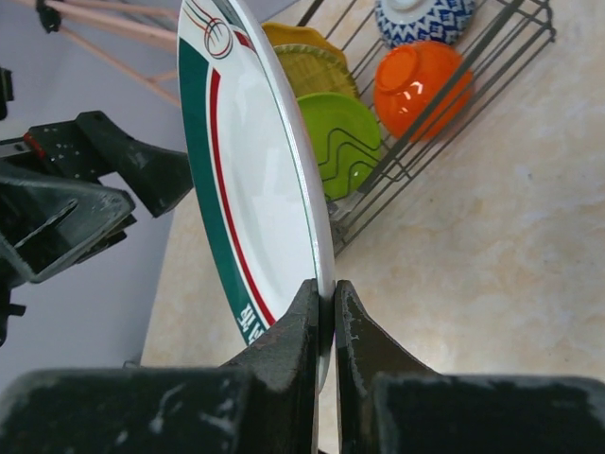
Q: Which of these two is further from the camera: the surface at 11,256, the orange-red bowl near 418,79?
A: orange-red bowl near 418,79
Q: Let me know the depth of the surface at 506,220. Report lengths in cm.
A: 36.8
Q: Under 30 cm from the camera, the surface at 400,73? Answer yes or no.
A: No
